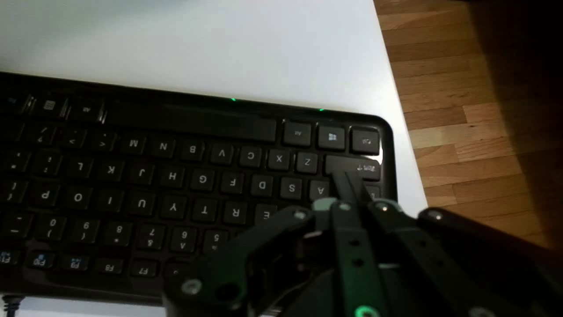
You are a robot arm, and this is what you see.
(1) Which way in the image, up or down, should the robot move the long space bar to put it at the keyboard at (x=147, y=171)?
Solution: down
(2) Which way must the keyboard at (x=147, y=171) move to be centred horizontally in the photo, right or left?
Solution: right
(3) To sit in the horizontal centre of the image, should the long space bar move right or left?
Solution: right
